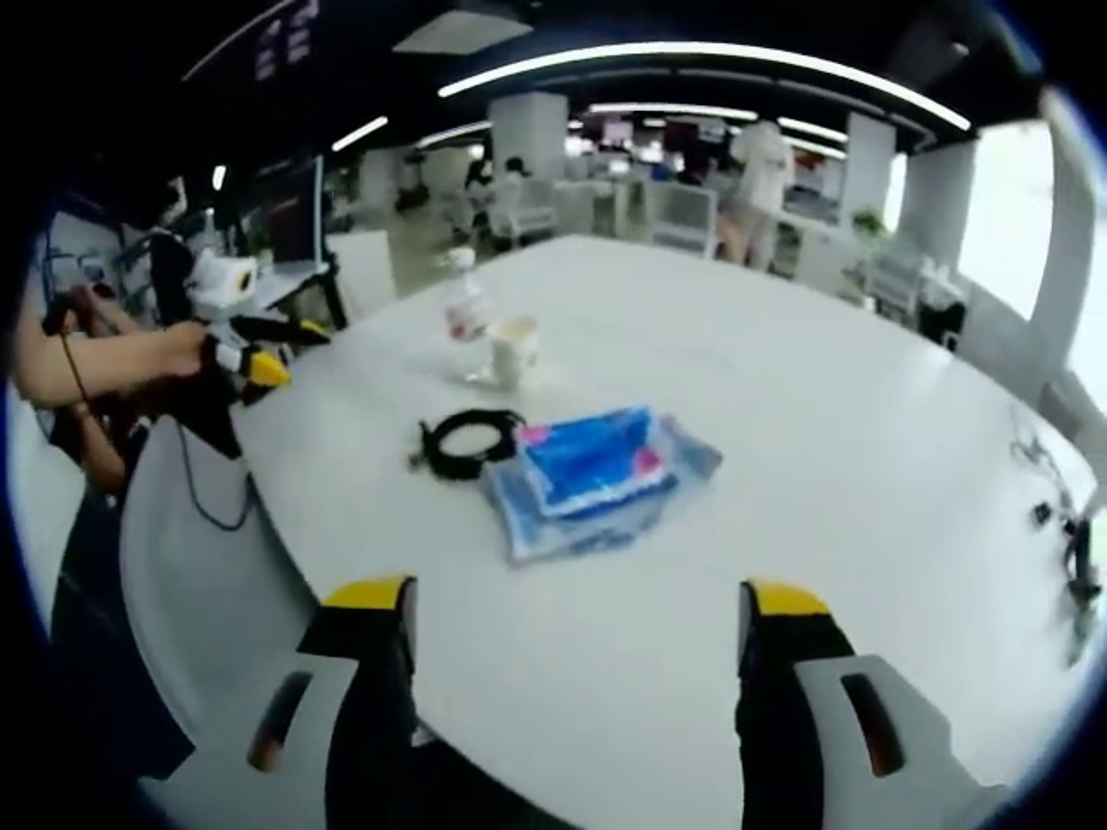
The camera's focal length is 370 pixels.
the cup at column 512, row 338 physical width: 5.6 cm
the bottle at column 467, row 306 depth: 42.5 cm
